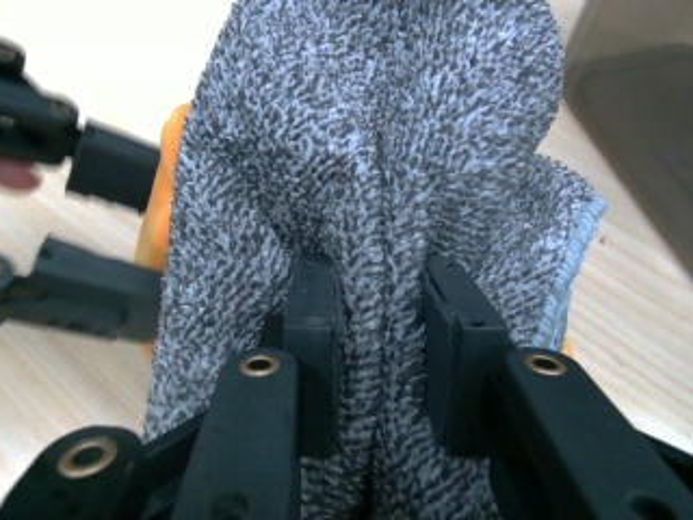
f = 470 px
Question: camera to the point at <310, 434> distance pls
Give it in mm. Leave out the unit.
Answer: 73

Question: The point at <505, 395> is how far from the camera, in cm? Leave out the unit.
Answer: 6.7

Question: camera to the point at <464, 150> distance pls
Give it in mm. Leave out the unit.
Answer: 93

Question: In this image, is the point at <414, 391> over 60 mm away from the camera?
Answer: yes

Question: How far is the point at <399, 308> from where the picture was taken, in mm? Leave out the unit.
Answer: 89

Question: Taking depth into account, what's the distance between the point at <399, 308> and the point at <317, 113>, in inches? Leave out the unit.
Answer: 1.5

